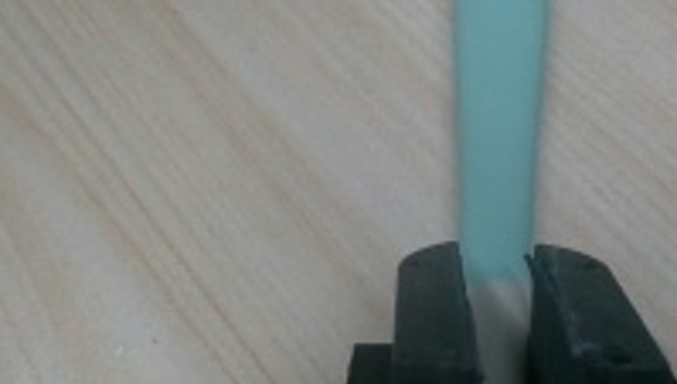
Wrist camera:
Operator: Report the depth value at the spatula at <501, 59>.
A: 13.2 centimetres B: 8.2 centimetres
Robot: A: 13.2 centimetres
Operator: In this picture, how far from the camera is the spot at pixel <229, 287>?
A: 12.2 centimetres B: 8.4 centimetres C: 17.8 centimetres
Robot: A: 12.2 centimetres
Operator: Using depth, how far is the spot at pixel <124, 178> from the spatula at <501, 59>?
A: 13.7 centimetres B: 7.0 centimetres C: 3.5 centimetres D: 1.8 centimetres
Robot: B: 7.0 centimetres
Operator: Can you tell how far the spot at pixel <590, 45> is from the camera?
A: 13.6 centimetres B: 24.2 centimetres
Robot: A: 13.6 centimetres
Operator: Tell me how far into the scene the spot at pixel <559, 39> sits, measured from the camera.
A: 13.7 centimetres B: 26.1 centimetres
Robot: A: 13.7 centimetres
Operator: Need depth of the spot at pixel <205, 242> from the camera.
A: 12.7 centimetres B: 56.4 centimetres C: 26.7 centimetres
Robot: A: 12.7 centimetres
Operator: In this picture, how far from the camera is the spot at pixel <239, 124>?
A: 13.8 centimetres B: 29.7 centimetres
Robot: A: 13.8 centimetres
